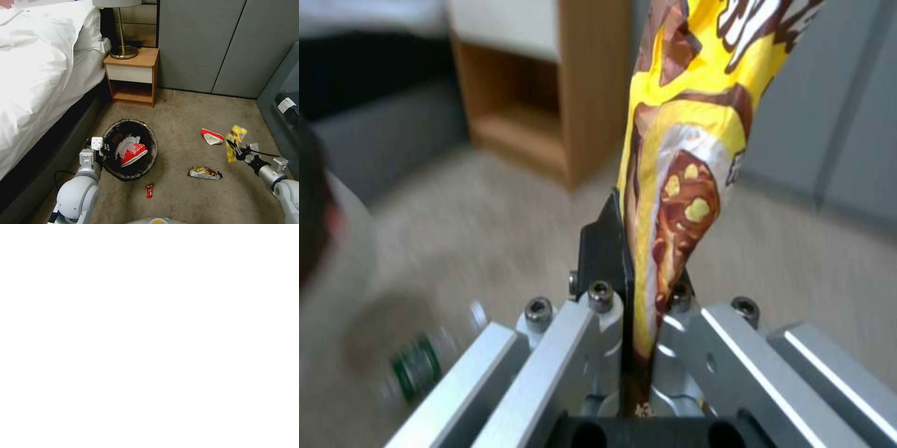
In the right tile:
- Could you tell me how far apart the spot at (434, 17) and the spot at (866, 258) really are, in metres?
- Approximately 1.102 m.
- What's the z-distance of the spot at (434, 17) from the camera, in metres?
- 0.777 m from the camera.
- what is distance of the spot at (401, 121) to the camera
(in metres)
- I'd say 0.824 m.
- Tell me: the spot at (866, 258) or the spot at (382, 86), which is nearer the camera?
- The closer one is the spot at (866, 258).
